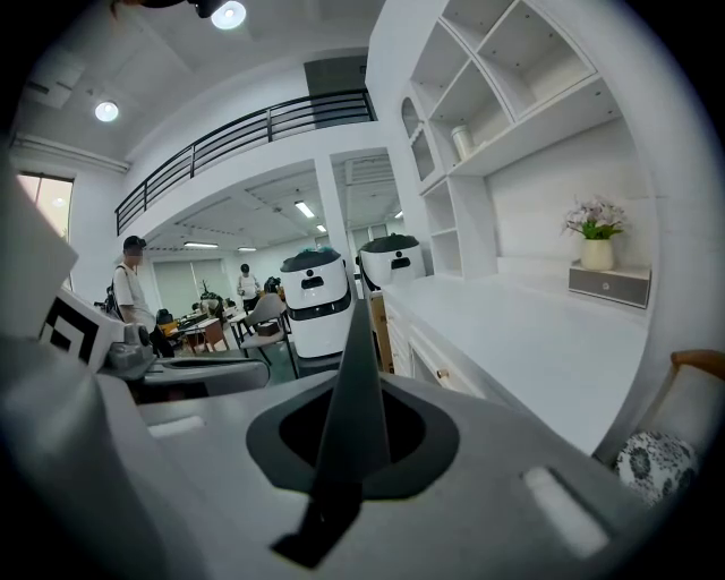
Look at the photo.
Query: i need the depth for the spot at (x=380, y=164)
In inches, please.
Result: approximately 108.8 in
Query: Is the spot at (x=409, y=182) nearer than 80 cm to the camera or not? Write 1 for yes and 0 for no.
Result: 0
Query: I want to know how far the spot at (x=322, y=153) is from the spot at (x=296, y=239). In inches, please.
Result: approximately 146.8 in
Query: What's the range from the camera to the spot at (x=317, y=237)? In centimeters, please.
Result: approximately 519.8 cm
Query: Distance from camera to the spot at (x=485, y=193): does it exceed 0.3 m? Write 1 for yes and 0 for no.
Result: 1
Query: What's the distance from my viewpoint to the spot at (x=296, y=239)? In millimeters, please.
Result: approximately 5246 mm
